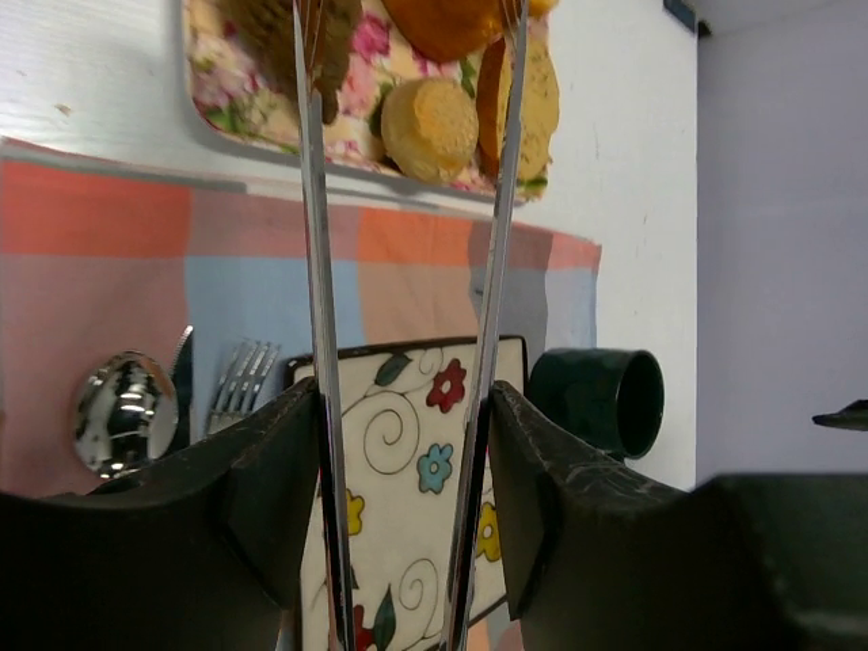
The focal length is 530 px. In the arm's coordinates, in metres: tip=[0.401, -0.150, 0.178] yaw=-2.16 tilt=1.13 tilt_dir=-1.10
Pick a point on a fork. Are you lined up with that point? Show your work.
Fork: at (242, 379)
Going straight down, the gripper lands at: (187, 369)
Offset right in the picture: about 0.027 m
Offset up in the picture: about -0.006 m
Picture right, in the arm's axes = (cos(yaw), sin(yaw)) = (cos(-2.16), sin(-2.16)) = (-0.556, -0.831)
Picture up, in the arm's axes = (-sin(yaw), cos(yaw)) = (0.831, -0.556)
Move = offset right * picture right + offset up * picture up = 0.027 * (-0.556, -0.831) + (-0.006) * (0.831, -0.556) = (-0.020, -0.019) m
Goal = tip + move = (0.401, -0.150) + (-0.020, -0.019) = (0.381, -0.169) m
Length of the move = sqrt((-0.020)^2 + (-0.019)^2) = 0.028 m
Lined up (within 0.02 m)? 0.028 >= 0.02, so no
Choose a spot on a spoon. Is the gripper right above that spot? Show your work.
Spoon: at (128, 403)
Going straight down, the gripper lands at: (187, 369)
Offset right in the picture: about -0.031 m
Offset up in the picture: about -0.013 m
Picture right, in the arm's axes = (cos(yaw), sin(yaw)) = (cos(-2.16), sin(-2.16)) = (-0.556, -0.831)
Picture up, in the arm's axes = (-sin(yaw), cos(yaw)) = (0.831, -0.556)
Move = offset right * picture right + offset up * picture up = -0.031 * (-0.556, -0.831) + (-0.013) * (0.831, -0.556) = (0.006, 0.033) m
Goal = tip + move = (0.401, -0.150) + (0.006, 0.033) = (0.407, -0.117) m
Length of the move = sqrt(0.006^2 + 0.033^2) = 0.034 m
Lined up (within 0.02 m)? 0.034 >= 0.02, so no
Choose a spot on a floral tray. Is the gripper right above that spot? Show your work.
Floral tray: at (233, 98)
Going straight down, the gripper lands at: (187, 369)
Offset right in the picture: about 0.020 m
Offset up in the picture: about 0.138 m
Picture right, in the arm's axes = (cos(yaw), sin(yaw)) = (cos(-2.16), sin(-2.16)) = (-0.556, -0.831)
Picture up, in the arm's axes = (-sin(yaw), cos(yaw)) = (0.831, -0.556)
Move = offset right * picture right + offset up * picture up = 0.020 * (-0.556, -0.831) + 0.138 * (0.831, -0.556) = (0.104, -0.093) m
Goal = tip + move = (0.401, -0.150) + (0.104, -0.093) = (0.505, -0.243) m
Length of the move = sqrt(0.104^2 + (-0.093)^2) = 0.140 m
Lined up (within 0.02 m)? 0.140 >= 0.02, so no
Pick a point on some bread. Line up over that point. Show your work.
Bread: at (429, 125)
Going straight down, the gripper lands at: (187, 369)
Offset right in the picture: about 0.120 m
Offset up in the picture: about 0.141 m
Picture right, in the arm's axes = (cos(yaw), sin(yaw)) = (cos(-2.16), sin(-2.16)) = (-0.556, -0.831)
Picture up, in the arm's axes = (-sin(yaw), cos(yaw)) = (0.831, -0.556)
Move = offset right * picture right + offset up * picture up = 0.120 * (-0.556, -0.831) + 0.141 * (0.831, -0.556) = (0.050, -0.178) m
Goal = tip + move = (0.401, -0.150) + (0.050, -0.178) = (0.451, -0.328) m
Length of the move = sqrt(0.050^2 + (-0.178)^2) = 0.185 m
Lined up before moving (within 0.02 m)? 0.185 >= 0.02, so no
